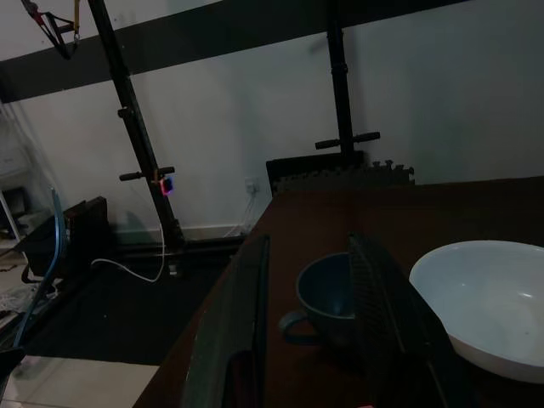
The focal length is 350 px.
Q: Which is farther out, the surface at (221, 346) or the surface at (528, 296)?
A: The surface at (528, 296) is more distant.
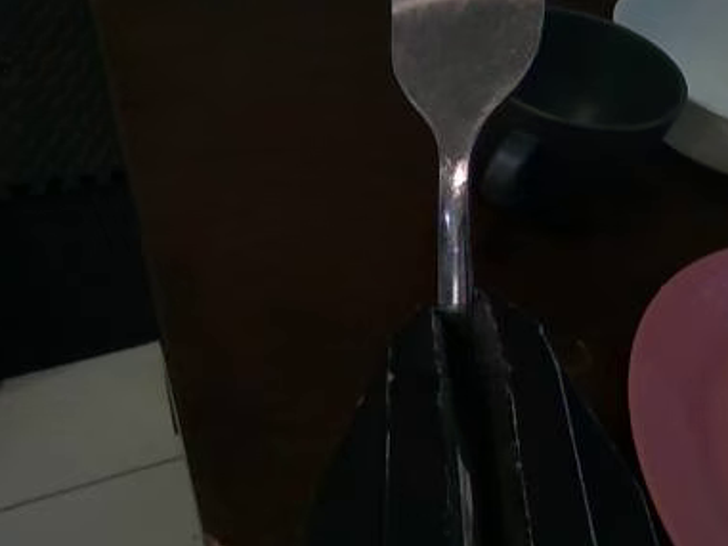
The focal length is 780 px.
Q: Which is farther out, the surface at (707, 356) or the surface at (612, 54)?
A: The surface at (612, 54) is more distant.
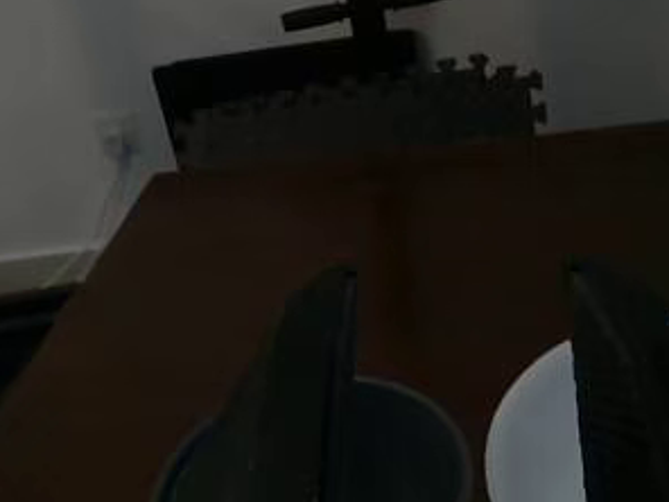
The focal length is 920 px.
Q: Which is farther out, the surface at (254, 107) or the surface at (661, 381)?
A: The surface at (254, 107) is more distant.
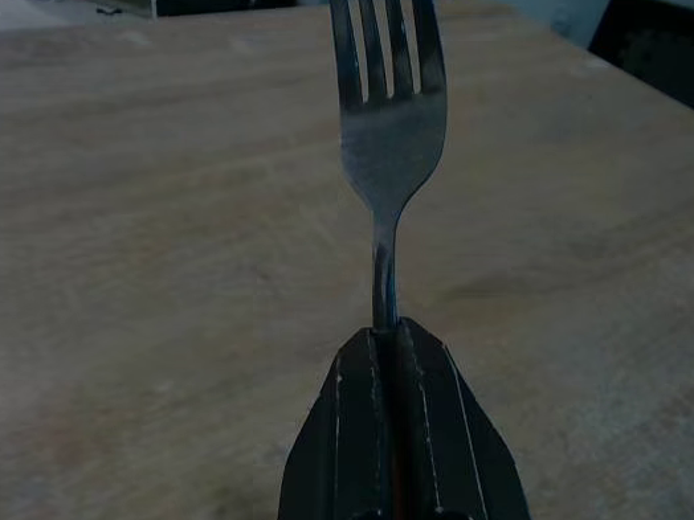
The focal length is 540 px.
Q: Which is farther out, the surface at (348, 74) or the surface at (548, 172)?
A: The surface at (548, 172) is more distant.
